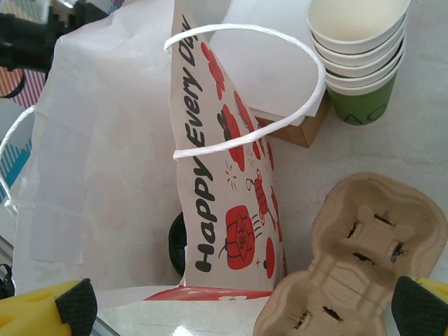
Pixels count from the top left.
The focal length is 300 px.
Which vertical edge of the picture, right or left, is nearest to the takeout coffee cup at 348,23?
right
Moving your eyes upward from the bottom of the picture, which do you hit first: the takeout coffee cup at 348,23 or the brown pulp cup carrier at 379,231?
the brown pulp cup carrier
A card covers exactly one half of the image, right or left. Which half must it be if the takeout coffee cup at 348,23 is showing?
left
